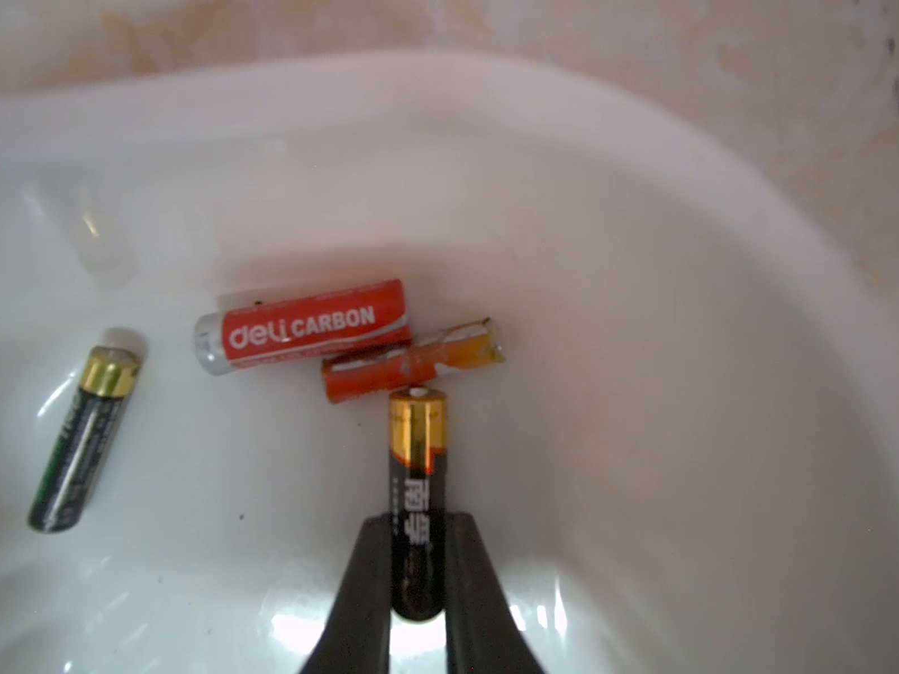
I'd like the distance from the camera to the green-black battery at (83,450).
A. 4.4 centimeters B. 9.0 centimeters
B
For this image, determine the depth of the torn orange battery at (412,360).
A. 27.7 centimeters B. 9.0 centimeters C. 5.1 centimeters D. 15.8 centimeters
B
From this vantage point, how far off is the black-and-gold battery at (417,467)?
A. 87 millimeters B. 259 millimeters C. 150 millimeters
A
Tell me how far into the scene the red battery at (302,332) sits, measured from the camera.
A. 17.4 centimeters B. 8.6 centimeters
B
